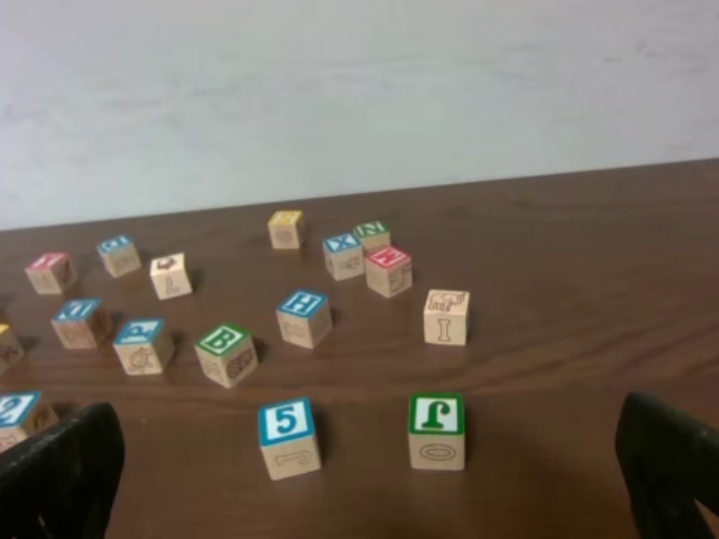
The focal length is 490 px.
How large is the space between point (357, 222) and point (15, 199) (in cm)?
44.9

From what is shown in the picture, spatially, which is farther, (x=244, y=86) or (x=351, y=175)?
(x=351, y=175)

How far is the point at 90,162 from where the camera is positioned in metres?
0.60

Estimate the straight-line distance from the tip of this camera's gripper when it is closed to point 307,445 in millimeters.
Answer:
187

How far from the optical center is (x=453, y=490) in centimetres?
26.1

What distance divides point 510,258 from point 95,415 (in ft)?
1.37

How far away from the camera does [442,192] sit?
23.75 inches

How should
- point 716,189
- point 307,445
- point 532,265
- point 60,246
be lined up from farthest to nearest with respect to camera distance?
point 60,246, point 716,189, point 532,265, point 307,445

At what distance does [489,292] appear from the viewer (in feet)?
1.36

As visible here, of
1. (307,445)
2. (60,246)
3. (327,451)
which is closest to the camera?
(307,445)

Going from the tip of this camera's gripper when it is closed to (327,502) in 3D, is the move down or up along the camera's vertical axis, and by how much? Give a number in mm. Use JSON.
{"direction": "down", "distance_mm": 92}

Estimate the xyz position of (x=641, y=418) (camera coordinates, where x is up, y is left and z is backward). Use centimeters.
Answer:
(-2.7, -5.1, -8.7)

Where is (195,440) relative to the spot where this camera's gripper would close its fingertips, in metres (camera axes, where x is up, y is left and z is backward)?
(-0.075, 0.105, -0.215)

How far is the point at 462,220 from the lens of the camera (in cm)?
53.3

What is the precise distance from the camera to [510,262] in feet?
1.48

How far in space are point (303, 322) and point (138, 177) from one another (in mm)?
379

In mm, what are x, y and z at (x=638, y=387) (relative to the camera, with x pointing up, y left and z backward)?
(-75, -179, -309)

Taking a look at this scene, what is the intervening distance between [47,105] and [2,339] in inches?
12.51

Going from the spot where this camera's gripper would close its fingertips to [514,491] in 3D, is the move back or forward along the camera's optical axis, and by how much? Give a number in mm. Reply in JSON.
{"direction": "forward", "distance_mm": 162}

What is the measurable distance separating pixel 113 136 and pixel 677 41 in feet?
2.21

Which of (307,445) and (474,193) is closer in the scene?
(307,445)

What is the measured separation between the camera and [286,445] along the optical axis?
0.871 feet

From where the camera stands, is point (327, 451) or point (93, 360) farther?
point (93, 360)

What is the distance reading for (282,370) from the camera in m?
0.36

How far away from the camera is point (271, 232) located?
20.06 inches

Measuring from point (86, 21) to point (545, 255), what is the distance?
540 millimetres

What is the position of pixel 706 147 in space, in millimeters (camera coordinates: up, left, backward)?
(157, -445, -616)
